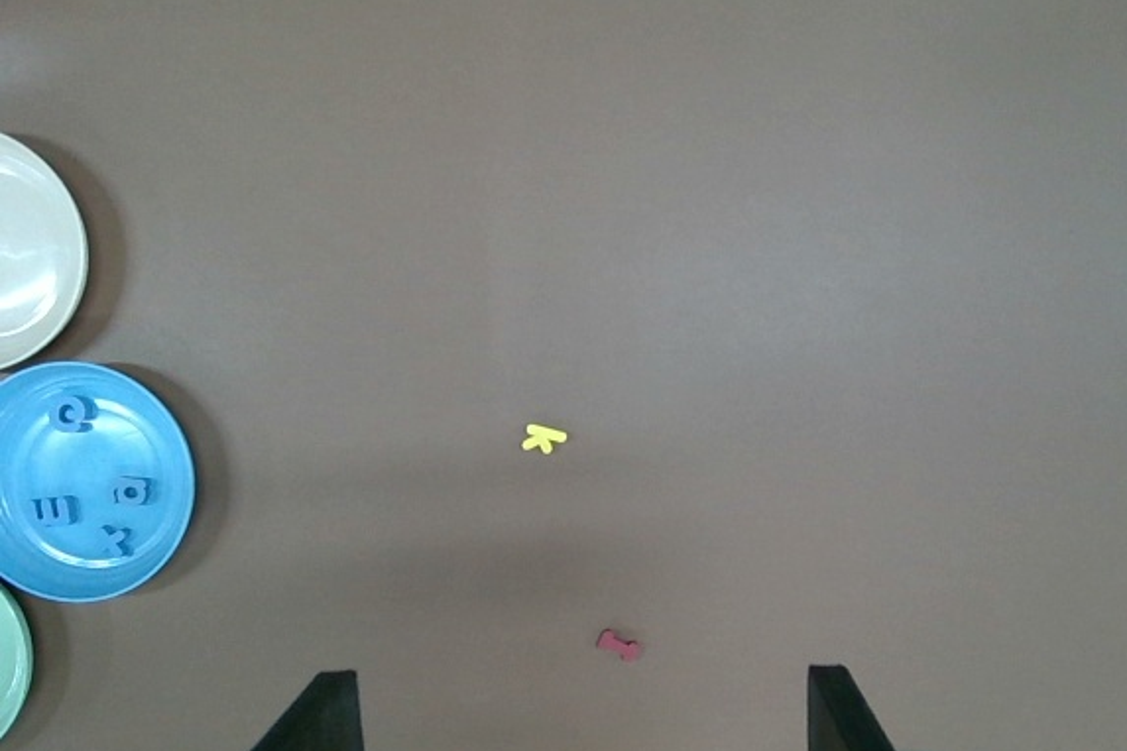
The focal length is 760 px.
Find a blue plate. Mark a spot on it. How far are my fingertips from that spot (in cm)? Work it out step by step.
Where the fingertips would meet: pixel (583, 681), depth ≈ 16.4 cm
Blue plate: pixel (99, 484), depth ≈ 63.7 cm
Forward = object depth − fingertip depth = 63.7 − 16.4 = 47.3 cm
Right of the fingertips ≈ -44.1 cm
Down from the fingertips ≈ 0.8 cm
Distance = √(forward² + right² + down²) = √(47.3² + (-44.1)² + 0.8²) = 64.7 cm
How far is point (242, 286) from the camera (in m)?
0.630
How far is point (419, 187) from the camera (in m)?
0.622
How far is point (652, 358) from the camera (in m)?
0.627
